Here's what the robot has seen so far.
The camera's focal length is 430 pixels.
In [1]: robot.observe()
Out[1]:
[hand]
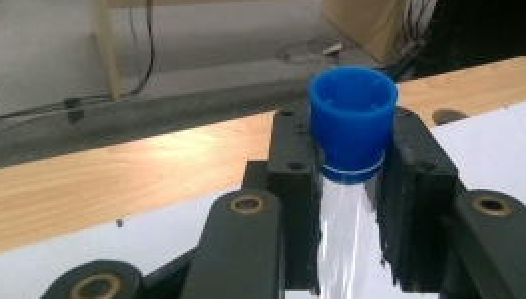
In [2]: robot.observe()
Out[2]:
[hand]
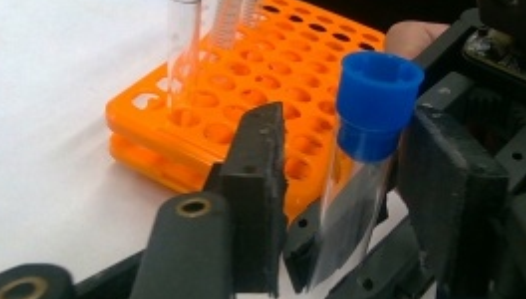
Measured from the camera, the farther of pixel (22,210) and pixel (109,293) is pixel (22,210).
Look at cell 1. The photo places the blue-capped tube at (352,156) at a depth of 0.09 m.
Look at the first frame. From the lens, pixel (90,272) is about 0.06 m away.
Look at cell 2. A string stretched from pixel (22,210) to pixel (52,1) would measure 0.24 m.
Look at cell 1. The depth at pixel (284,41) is 2.03 m.
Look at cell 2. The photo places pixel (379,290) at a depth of 0.10 m.
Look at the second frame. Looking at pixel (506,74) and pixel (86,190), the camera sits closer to pixel (506,74).
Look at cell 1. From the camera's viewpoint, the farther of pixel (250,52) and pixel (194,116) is pixel (250,52).
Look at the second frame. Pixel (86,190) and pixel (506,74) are 0.22 m apart.
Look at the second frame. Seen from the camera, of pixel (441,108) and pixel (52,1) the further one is pixel (52,1).
